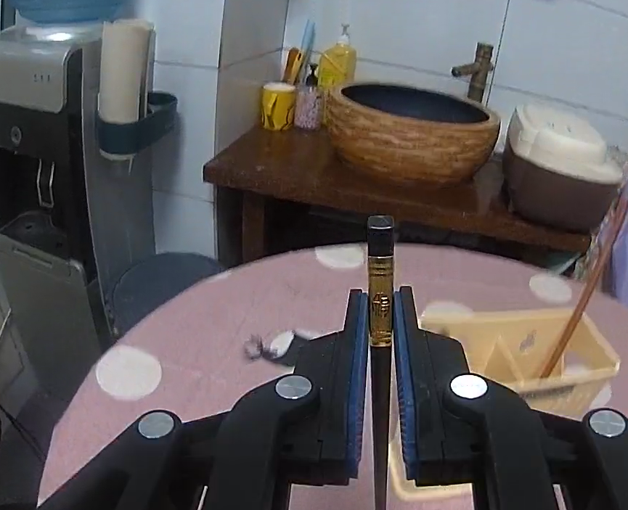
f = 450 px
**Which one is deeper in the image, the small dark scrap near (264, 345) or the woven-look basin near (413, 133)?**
the woven-look basin

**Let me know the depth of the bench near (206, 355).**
about 460 millimeters

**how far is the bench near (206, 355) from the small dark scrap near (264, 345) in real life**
about 65 millimeters

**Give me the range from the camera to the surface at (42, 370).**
about 1068 millimeters

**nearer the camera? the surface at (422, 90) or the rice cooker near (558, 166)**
the rice cooker near (558, 166)

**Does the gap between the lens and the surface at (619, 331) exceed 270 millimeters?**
yes

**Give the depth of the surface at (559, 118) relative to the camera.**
about 782 millimeters

